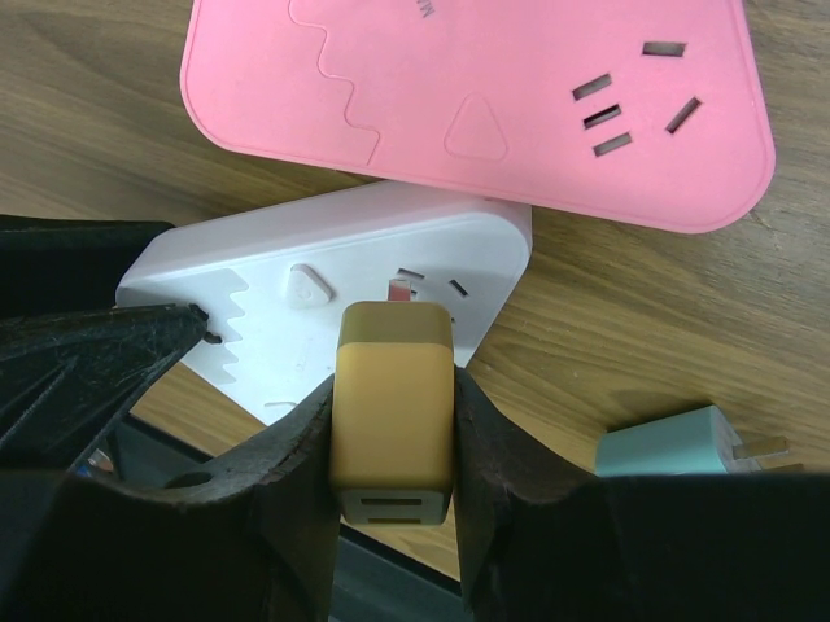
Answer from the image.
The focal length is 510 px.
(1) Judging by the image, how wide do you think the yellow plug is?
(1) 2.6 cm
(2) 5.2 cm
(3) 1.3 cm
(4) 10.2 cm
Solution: 1
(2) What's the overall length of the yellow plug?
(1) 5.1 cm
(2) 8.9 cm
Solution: 1
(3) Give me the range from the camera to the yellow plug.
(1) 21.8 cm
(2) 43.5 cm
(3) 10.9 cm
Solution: 3
